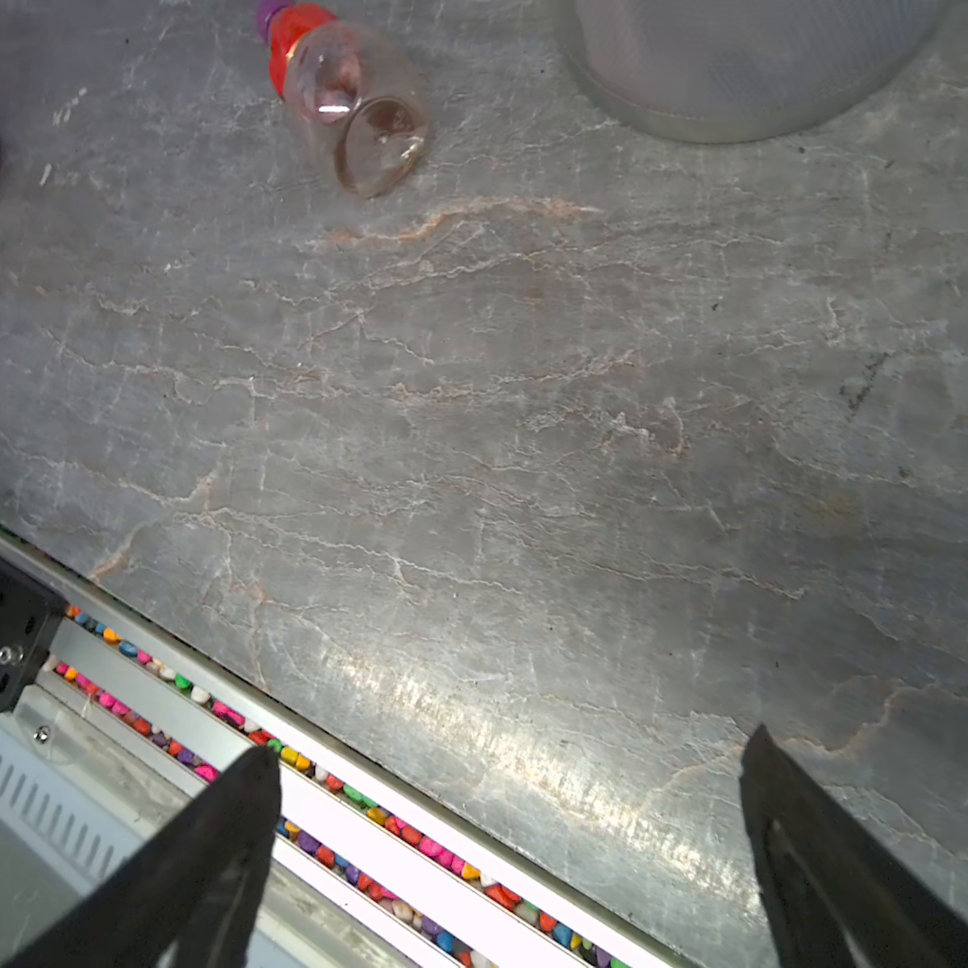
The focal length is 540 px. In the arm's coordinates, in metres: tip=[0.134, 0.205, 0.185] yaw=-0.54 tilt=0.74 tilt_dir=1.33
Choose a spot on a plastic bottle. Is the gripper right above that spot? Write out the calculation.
Plastic bottle: pixel (343, 75)
Going straight down, the gripper lands at: (598, 666)
Offset right in the image ≈ -0.130 m
Offset up in the image ≈ 0.309 m
Image right, in the arm's axes = (cos(yaw), sin(yaw)) = (cos(-0.54), sin(-0.54)) = (0.858, -0.514)
Image up, in the arm's axes = (-sin(yaw), cos(yaw)) = (0.514, 0.858)
Move = offset right · image right + offset up · image up = -0.130 · (0.858, -0.514) + 0.309 · (0.514, 0.858) = (0.047, 0.332) m
New position = tip + move = (0.134, 0.205) + (0.047, 0.332) = (0.181, 0.537) m
Length of the move = √(0.047² + 0.332²) = 0.335 m
Lined up (within 0.02 m)? 0.335 ≥ 0.02, so no
